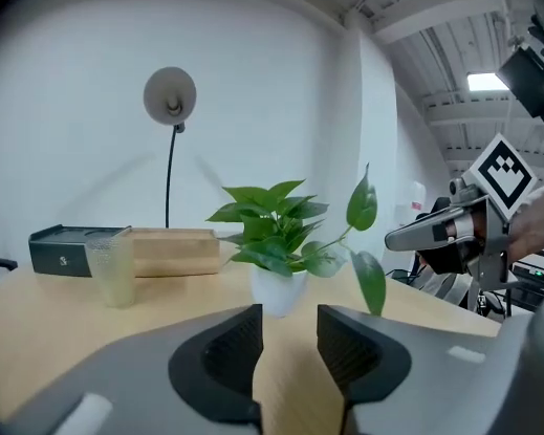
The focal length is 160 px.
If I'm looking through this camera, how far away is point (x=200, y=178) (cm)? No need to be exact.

74

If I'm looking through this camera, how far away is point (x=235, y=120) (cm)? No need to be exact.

76

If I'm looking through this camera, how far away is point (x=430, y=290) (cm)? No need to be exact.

45

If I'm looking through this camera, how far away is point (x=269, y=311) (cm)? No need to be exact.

21

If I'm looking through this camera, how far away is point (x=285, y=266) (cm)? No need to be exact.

18

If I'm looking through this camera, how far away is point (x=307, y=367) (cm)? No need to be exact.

13

